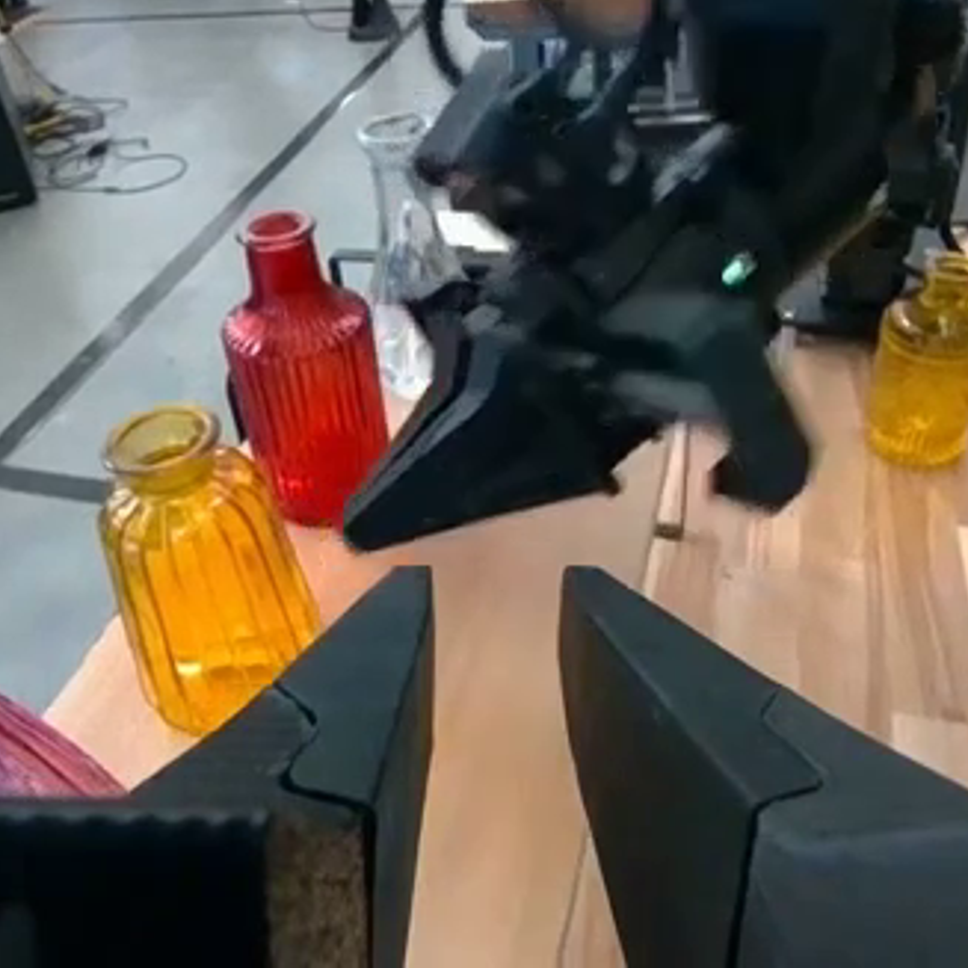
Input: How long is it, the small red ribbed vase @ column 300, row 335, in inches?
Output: 5.1 inches, roughly.
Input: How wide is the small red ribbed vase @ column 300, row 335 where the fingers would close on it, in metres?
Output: Looks like 0.055 metres.
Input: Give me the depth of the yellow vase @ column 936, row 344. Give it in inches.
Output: That's 22.3 inches.
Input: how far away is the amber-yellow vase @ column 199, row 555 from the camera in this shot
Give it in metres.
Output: 0.291 metres or so.
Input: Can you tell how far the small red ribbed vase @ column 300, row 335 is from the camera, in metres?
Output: Roughly 0.358 metres.
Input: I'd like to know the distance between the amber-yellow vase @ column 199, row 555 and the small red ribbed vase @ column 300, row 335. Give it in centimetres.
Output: Best guess: 10.3 centimetres.
